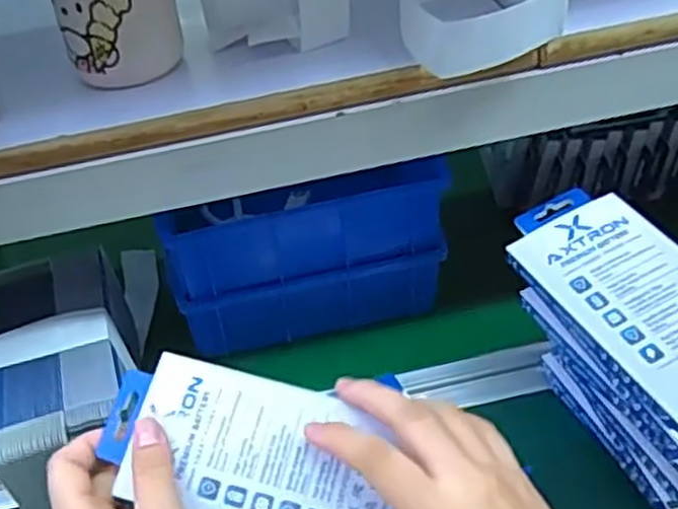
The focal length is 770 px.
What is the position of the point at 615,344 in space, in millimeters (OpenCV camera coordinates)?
(145, 48, 422)

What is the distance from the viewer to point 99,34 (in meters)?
0.392

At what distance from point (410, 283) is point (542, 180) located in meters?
0.157

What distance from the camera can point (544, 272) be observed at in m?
0.458

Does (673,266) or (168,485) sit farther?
(673,266)

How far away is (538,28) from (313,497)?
25.8 cm

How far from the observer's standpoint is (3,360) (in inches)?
18.17

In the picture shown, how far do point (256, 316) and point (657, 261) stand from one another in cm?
26.0

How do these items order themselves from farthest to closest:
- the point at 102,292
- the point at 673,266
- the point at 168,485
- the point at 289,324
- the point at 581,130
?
the point at 581,130, the point at 289,324, the point at 102,292, the point at 673,266, the point at 168,485

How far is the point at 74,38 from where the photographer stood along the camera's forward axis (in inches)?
15.75

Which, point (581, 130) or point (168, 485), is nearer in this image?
point (168, 485)

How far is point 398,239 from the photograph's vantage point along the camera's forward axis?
54.5 centimetres

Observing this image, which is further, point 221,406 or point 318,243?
point 318,243

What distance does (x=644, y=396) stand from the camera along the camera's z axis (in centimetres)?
41.0

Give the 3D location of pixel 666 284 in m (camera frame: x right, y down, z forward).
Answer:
(0.178, 0.018, 0.444)

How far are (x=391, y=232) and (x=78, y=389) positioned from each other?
23.4 cm

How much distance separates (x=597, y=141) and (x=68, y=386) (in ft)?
1.431

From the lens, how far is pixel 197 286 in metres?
0.526

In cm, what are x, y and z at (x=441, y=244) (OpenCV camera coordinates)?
(7.1, -0.6, 55.9)

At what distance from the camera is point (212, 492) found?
14.52 inches

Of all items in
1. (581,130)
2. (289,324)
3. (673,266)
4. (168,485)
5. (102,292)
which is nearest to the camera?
(168,485)

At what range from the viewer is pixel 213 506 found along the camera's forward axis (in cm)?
36.6
